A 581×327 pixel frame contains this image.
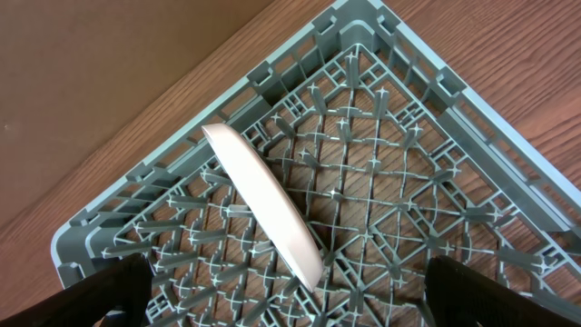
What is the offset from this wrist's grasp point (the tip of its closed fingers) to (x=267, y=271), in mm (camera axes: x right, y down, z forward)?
(-26, 105, 282)

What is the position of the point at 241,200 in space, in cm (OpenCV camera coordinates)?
(-6.4, 5.3, 40.9)

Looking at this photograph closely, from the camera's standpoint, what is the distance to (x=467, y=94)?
0.898 feet

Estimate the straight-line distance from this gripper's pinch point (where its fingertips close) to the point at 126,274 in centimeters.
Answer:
4.7

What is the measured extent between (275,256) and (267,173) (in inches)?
8.12

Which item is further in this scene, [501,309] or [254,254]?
[254,254]

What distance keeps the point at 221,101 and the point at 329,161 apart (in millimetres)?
157

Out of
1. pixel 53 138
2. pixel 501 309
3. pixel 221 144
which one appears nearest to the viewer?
pixel 501 309

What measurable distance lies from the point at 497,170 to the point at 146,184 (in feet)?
1.347

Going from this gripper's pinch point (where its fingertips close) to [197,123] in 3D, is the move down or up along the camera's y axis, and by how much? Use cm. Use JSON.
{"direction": "up", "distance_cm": 7.9}

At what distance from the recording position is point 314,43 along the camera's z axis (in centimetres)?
35.2

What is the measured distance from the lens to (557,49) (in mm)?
355

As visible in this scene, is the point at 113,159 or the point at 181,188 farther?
the point at 113,159

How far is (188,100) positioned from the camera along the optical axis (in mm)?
470

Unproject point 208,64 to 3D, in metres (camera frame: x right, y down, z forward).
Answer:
(-0.128, -0.157, 0.473)

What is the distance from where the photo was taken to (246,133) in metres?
0.413

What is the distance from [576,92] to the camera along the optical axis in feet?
1.123

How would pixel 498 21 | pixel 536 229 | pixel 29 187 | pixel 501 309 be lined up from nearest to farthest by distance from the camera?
pixel 501 309
pixel 536 229
pixel 498 21
pixel 29 187

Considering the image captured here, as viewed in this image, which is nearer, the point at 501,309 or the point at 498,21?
the point at 501,309

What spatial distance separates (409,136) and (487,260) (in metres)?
0.162

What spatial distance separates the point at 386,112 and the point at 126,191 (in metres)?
0.344

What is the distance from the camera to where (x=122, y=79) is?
1.344 feet

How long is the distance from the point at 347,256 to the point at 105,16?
0.394 meters

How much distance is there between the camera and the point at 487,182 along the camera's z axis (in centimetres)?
33.7

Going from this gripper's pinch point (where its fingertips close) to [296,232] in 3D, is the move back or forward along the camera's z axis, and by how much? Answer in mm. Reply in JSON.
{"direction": "forward", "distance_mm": 109}

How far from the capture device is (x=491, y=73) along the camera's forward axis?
1.207 feet

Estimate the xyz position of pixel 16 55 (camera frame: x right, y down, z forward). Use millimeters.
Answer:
(-289, -113, 310)
